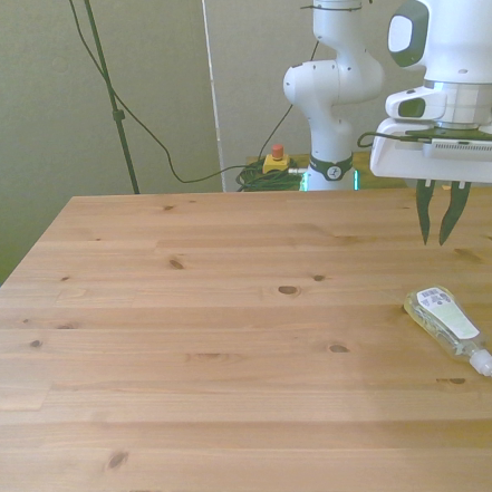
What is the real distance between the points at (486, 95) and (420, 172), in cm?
11.9
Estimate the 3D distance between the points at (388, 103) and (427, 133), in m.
0.062
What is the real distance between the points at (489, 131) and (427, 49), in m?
0.125
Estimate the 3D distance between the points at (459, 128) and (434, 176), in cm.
6.8
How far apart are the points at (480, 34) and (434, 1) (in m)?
0.075
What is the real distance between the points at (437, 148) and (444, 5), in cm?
16.6
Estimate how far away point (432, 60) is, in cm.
53.4
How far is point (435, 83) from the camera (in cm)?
52.7
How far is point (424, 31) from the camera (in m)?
0.538
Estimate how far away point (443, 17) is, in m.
0.502
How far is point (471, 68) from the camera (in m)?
0.502
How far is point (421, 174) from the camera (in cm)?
58.2
